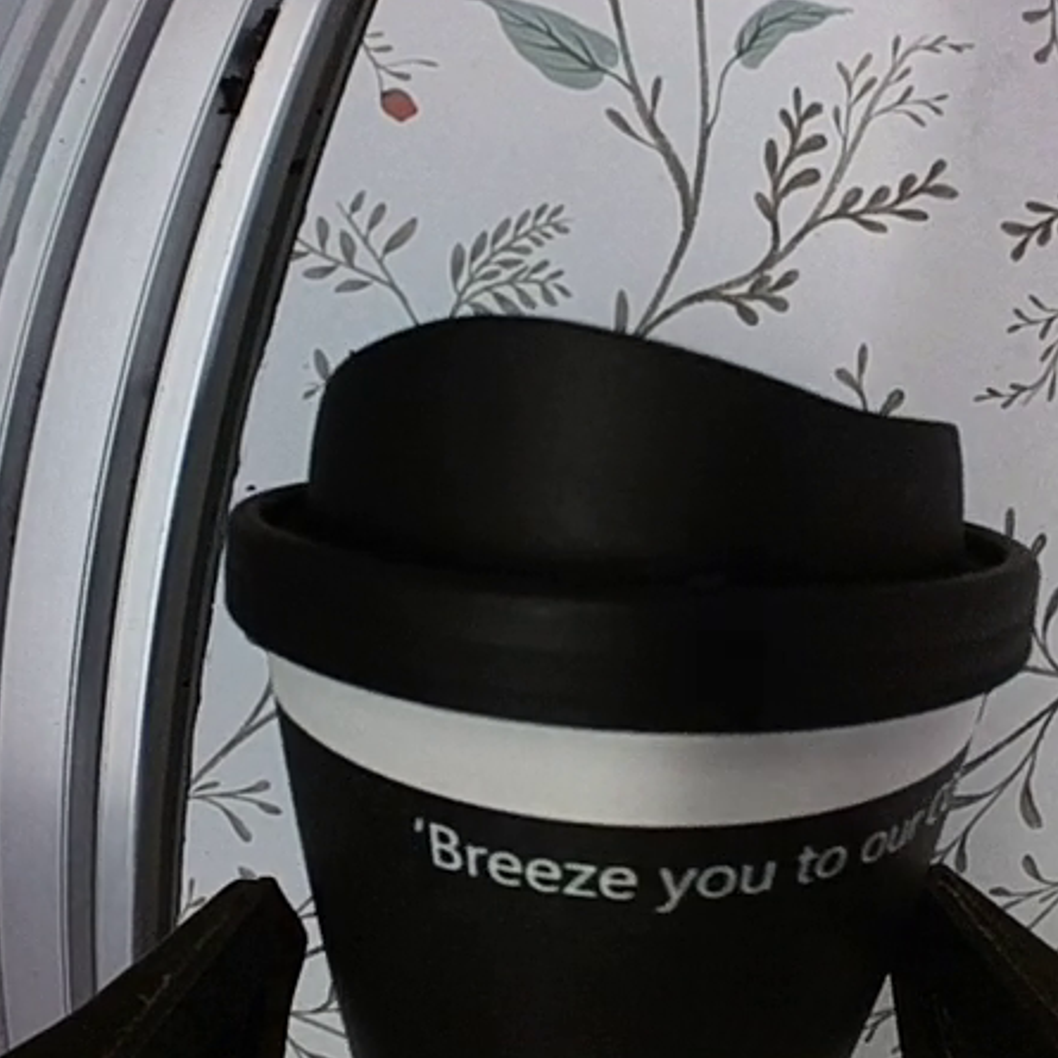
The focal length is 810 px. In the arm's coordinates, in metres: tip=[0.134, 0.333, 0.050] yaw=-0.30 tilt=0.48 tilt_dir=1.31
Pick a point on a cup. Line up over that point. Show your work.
Cup: at (638, 628)
Spot straight below the gripper: (587, 924)
Offset right in the picture ≈ 0.005 m
Offset up in the picture ≈ 0.044 m
Picture right, in the arm's axes = (cos(yaw), sin(yaw)) = (cos(-0.30), sin(-0.30)) = (0.955, -0.296)
Picture up, in the arm's axes = (-sin(yaw), cos(yaw)) = (0.296, 0.955)
Move = offset right · picture right + offset up · picture up = 0.005 · (0.955, -0.296) + 0.044 · (0.296, 0.955) = (0.018, 0.041) m
Target = tip + move = (0.134, 0.333) + (0.018, 0.041) = (0.152, 0.374) m
Distance to move = √(0.018² + 0.041²) = 0.045 m
Lined up before moving (within 0.02 m)? 0.045 ≥ 0.02, so no
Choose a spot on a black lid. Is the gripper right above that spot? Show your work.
Black lid: at (555, 521)
Spot straight below the gripper: (587, 924)
Offset right in the picture ≈ -0.001 m
Offset up in the picture ≈ 0.051 m
Picture right, in the arm's axes = (cos(yaw), sin(yaw)) = (cos(-0.30), sin(-0.30)) = (0.955, -0.296)
Picture up, in the arm's axes = (-sin(yaw), cos(yaw)) = (0.296, 0.955)
Move = offset right · picture right + offset up · picture up = -0.001 · (0.955, -0.296) + 0.051 · (0.296, 0.955) = (0.014, 0.049) m
Target = tip + move = (0.134, 0.333) + (0.014, 0.049) = (0.148, 0.382) m
Distance to move = √(0.014² + 0.049²) = 0.051 m
Lined up (within 0.02 m)? 0.051 ≥ 0.02, so no
